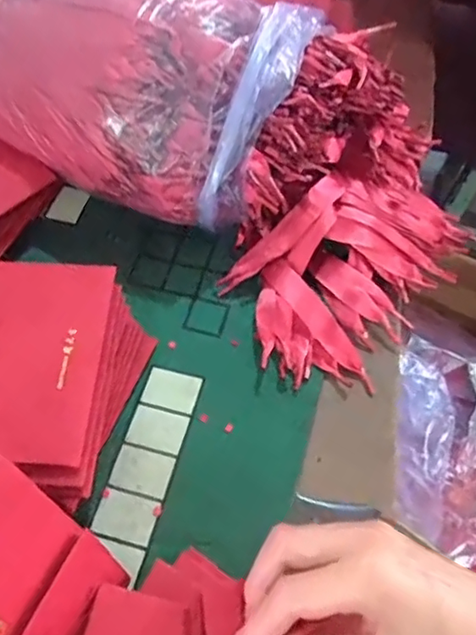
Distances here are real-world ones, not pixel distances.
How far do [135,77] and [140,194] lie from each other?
82mm

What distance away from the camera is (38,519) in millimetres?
303

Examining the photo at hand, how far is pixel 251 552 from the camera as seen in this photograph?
1.257 feet

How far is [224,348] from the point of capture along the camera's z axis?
0.447m

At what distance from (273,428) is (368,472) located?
0.233ft

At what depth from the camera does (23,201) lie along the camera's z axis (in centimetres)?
45.7

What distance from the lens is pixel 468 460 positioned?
766 mm

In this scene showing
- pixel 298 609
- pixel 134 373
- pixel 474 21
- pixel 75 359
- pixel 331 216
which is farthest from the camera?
pixel 474 21

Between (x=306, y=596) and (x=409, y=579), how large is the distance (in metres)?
0.049

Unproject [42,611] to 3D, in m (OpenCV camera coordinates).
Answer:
(-0.101, 0.151, 0.303)

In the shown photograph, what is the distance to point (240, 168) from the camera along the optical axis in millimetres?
434

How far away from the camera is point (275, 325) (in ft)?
1.436

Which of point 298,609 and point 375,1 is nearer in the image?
point 298,609

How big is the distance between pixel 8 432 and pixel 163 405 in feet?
0.382

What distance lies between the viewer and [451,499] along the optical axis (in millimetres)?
755

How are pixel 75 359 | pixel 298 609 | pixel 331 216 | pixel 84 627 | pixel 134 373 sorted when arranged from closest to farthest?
pixel 298 609
pixel 84 627
pixel 75 359
pixel 134 373
pixel 331 216

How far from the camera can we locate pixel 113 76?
0.414m

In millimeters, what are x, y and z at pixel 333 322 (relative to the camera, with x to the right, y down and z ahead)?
(71, 4, 442)

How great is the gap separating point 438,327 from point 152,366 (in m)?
0.524

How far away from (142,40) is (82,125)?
73 mm

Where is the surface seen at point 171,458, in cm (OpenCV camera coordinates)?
(-4.6, 9.7, 40.7)

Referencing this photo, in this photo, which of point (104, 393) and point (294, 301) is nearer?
point (104, 393)

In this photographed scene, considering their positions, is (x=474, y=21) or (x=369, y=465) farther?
(x=474, y=21)
